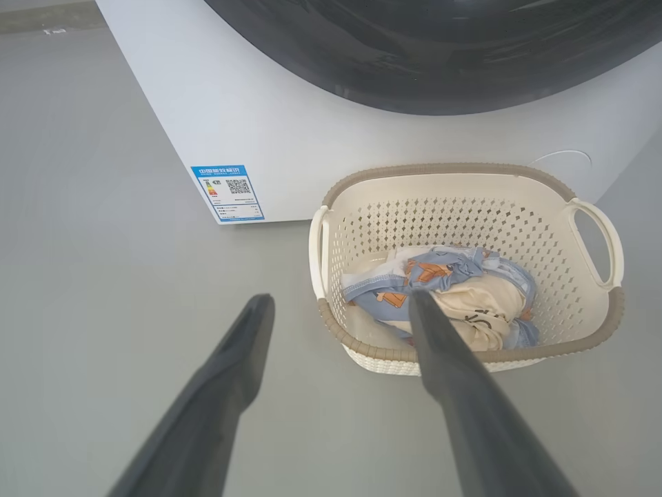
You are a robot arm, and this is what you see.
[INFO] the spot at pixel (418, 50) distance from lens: 26.9 cm
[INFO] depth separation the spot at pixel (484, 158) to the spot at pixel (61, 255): 11.7 cm
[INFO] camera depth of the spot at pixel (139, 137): 65.4 cm
